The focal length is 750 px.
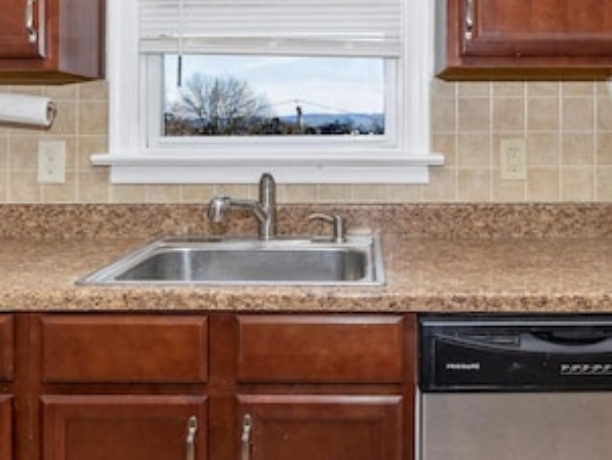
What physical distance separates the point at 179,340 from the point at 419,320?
0.46 m

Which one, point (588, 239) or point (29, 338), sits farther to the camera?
point (588, 239)

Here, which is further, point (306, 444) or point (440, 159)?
point (440, 159)

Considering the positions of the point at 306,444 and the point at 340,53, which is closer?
the point at 306,444

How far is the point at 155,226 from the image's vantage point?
2.22 m

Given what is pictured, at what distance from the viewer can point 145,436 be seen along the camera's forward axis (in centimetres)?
152

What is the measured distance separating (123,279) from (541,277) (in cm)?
95

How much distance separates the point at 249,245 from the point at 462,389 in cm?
84

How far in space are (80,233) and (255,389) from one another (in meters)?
0.96

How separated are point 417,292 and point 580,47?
77 cm

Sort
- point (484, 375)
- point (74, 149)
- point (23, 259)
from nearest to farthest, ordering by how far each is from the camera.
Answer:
point (484, 375) → point (23, 259) → point (74, 149)

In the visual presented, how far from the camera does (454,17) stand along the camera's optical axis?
1778 mm

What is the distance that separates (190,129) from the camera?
2291 millimetres

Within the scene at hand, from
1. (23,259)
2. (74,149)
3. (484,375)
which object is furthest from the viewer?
(74,149)

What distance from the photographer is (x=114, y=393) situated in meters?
1.52

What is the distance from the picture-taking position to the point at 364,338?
1466mm

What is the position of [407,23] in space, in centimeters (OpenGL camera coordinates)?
(30, 61, -215)

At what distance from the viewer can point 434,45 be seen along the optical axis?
6.96 feet

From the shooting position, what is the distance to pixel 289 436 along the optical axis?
1498 millimetres

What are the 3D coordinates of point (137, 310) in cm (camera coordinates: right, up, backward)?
(-32, -15, -150)

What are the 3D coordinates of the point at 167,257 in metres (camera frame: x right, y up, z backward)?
(-0.37, -0.07, -2.07)

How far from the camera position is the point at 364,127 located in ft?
7.41

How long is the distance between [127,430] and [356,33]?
49.6 inches
